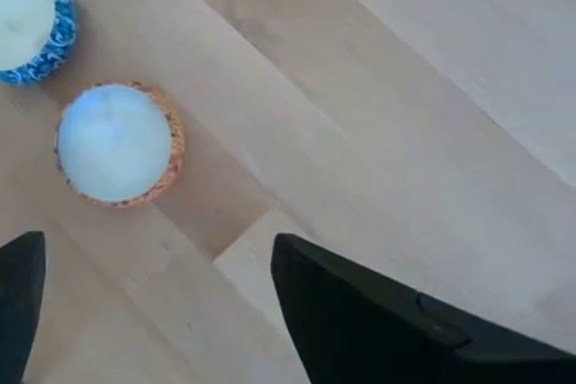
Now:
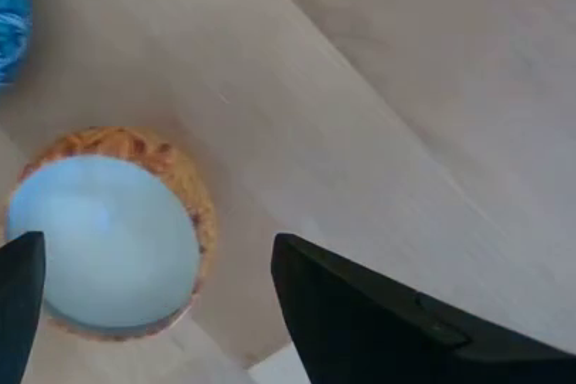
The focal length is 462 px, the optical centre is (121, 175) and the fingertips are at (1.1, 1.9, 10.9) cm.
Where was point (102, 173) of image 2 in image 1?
[118, 99]
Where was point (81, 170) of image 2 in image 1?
[106, 96]
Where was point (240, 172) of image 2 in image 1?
[201, 118]
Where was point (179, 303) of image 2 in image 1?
[157, 180]
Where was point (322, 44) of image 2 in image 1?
[244, 42]
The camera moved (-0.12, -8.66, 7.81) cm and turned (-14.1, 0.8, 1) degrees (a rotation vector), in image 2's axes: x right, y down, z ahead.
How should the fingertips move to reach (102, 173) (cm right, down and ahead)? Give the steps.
Match in image 1: (118, 99)
Lens distortion: small
With the camera's turn undone = (118, 99) rotated by (14.1, -0.8, -1) degrees = (109, -25)
Disparity in y = -25 - 173 = -198 px
Pixels from centre = -25 - 175 = -200 px
Depth = (focal length × move down - pixels from centre × move ahead) / disparity = (462 × (-8.66) - (-200) × 7.81) / (-198) = (-4000.92 - (-1562)) / (-198) = -2438.92 / (-198) = 12.3 cm
Right of the camera = (x - centre x) × depth / focal length = (102 - 121) × 12.3 / 462 = -0.5 cm
Down from the camera = (y - centre y) × depth / focal length = (173 - 175) × 12.3 / 462 = -0.1 cm
Offset = (right, down, depth) - fingertips = (-0.5, -0.1, 12.3) - (1.1, 1.9, 10.9) = (-1.6, -2.0, 1.4) cm
Between the fingers? no
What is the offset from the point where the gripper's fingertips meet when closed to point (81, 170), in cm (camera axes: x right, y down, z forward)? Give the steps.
Match in image 1: (106, 96)
Lens distortion: small
With the camera's turn undone = (106, 96) rotated by (14.1, -0.8, -1) degrees = (96, -29)
Disparity in y = -29 - 170 = -199 px
Pixels from centre = -29 - 175 = -204 px
Depth = (focal length × move down - pixels from centre × move ahead) / disparity = (462 × (-8.66) - (-204) × 7.81) / (-199) = (-4000.92 - (-1593.24)) / (-199) = -2407.68 / (-199) = 12.1 cm
Right of the camera = (x - centre x) × depth / focal length = (81 - 121) × 12.1 / 462 = -1.0 cm
Down from the camera = (y - centre y) × depth / focal length = (170 - 175) × 12.1 / 462 = -0.1 cm
Offset = (right, down, depth) - fingertips = (-1.0, -0.1, 12.1) - (1.1, 1.9, 10.9) = (-2.1, -2.0, 1.2) cm
Between the fingers? no
